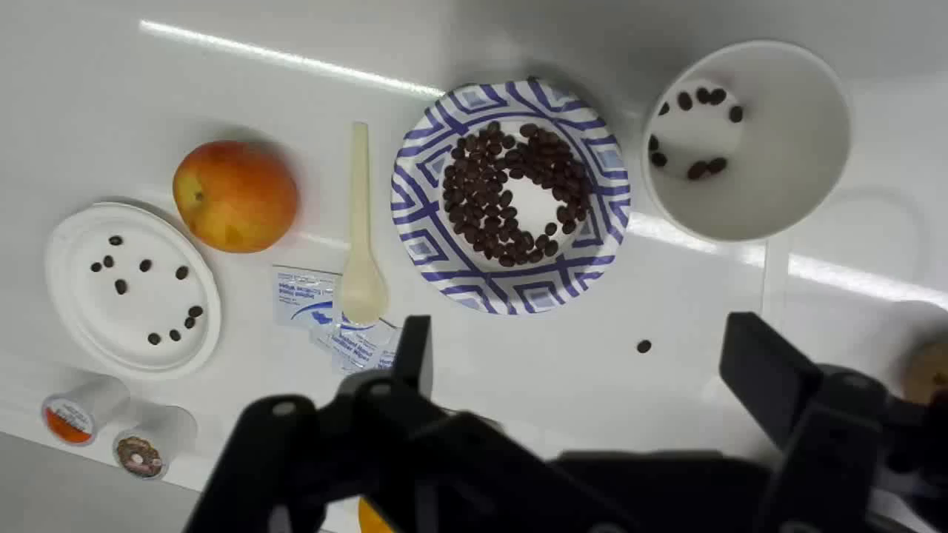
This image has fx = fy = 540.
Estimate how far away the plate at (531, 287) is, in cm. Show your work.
Actual span ≈ 15.0 cm
Edges: (392, 210), (629, 185)
Apparent span = sqrt((629 - 392)^2 + (210 - 185)^2) = 238 px
Distance from the camera = focal length * actual span / apparent span = 540 * 15.0 / 238 = 34.0 cm
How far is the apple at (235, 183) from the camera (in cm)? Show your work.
Actual span ≈ 7.6 cm
Edges: (235, 141), (235, 252)
Apparent span = 252 - 141 = 111 px
Distance from the camera = focal length * actual span / apparent span = 540 * 7.6 / 111 = 37.0 cm
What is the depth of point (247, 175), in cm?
34.9
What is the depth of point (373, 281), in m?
0.406
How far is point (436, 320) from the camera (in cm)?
41.4
